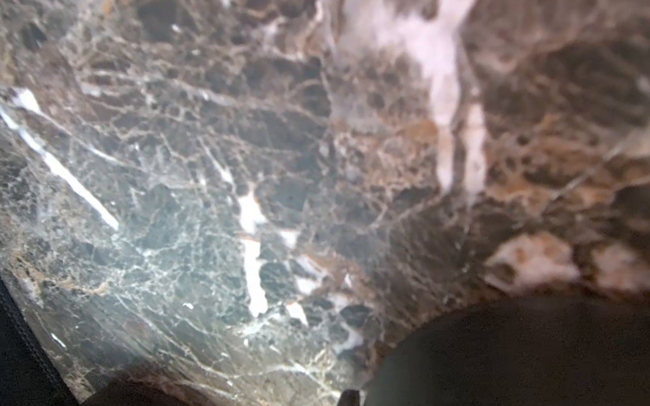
Depth reading at the spot at <1, 8>? In cm, please. Format: JSON
Answer:
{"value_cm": 10.1}
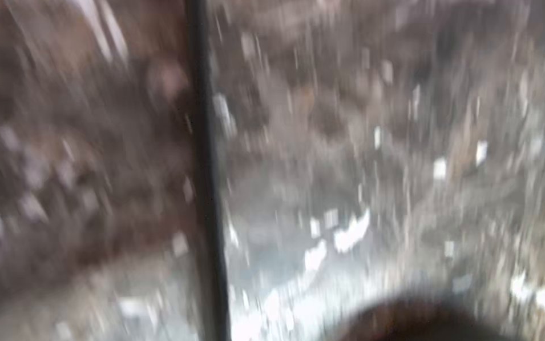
Depth reading at the spot at <288, 331>? In cm, please. Format: JSON
Answer:
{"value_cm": 17.1}
